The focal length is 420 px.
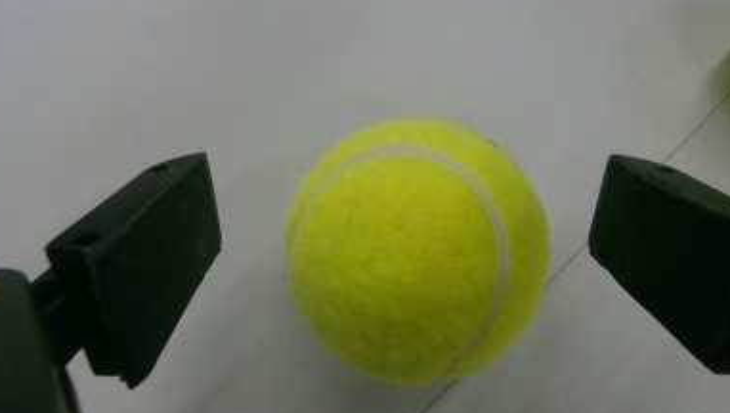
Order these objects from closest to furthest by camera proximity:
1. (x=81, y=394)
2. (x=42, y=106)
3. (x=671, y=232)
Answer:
1. (x=671, y=232)
2. (x=81, y=394)
3. (x=42, y=106)

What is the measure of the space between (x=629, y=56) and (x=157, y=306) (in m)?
0.180

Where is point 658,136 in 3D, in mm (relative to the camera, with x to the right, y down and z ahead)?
(110, -26, 151)

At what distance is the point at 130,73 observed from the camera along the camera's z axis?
15.1cm

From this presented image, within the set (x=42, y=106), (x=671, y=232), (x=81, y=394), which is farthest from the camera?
(x=42, y=106)

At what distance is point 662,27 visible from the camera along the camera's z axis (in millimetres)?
161

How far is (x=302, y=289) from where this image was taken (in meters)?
0.090

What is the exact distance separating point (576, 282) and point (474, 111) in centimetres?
7.0

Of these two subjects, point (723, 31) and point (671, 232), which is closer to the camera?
point (671, 232)

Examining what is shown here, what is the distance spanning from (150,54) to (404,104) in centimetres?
9.4

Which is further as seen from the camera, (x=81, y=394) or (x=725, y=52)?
(x=725, y=52)

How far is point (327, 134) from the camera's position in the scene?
5.79 inches

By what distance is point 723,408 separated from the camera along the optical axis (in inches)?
5.21

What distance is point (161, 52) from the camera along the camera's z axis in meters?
0.153

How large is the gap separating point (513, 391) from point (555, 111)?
100 millimetres

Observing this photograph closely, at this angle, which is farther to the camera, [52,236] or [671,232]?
[52,236]

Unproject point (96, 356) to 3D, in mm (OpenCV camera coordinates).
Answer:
(-42, 23, 65)

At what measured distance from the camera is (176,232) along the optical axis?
0.078m

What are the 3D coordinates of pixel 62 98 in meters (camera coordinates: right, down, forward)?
(-0.107, -0.038, 0.148)

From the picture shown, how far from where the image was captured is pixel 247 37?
15.5 cm

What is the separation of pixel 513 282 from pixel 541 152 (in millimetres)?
83

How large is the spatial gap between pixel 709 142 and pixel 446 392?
5.34 inches

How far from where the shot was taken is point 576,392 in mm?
132
